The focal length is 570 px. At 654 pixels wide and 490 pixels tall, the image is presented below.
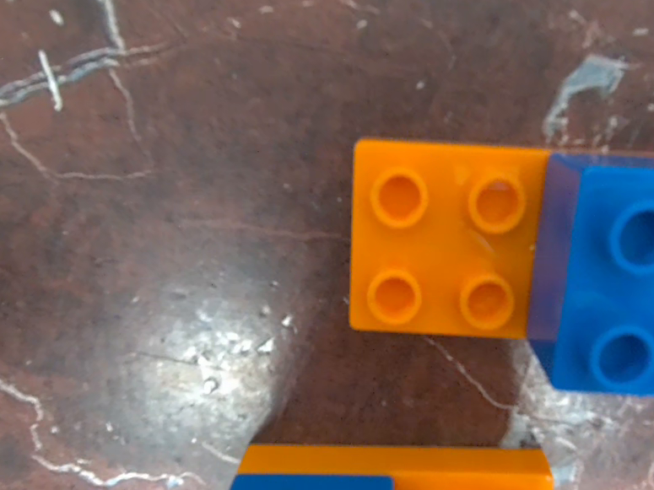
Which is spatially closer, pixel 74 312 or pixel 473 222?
pixel 473 222

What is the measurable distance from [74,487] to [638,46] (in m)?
0.142

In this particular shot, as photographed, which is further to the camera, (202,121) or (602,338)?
(202,121)

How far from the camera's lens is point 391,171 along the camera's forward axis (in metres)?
0.092

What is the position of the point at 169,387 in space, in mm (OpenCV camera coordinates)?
(-32, 28, 122)

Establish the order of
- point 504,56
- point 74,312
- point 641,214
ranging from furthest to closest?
1. point 74,312
2. point 504,56
3. point 641,214

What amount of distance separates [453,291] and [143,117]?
0.207 ft

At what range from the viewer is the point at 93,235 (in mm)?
116

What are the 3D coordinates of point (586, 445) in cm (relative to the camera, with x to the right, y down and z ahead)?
(5.6, 4.0, 11.4)

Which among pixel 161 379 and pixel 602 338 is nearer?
pixel 602 338

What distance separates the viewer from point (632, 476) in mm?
114

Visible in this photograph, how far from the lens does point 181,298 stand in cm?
11.7

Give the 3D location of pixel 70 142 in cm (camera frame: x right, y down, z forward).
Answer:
(-4.6, -1.7, 11.3)

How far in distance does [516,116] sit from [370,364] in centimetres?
5.3

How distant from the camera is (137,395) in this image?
0.123 m

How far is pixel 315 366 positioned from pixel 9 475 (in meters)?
0.073

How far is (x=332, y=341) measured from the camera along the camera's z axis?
0.378ft

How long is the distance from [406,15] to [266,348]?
6.5 cm

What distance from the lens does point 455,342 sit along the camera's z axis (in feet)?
0.369

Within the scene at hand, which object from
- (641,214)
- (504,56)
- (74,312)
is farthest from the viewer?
(74,312)

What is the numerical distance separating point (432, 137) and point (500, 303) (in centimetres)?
3.1

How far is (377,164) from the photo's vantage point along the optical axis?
0.096 m

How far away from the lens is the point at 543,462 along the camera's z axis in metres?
0.108
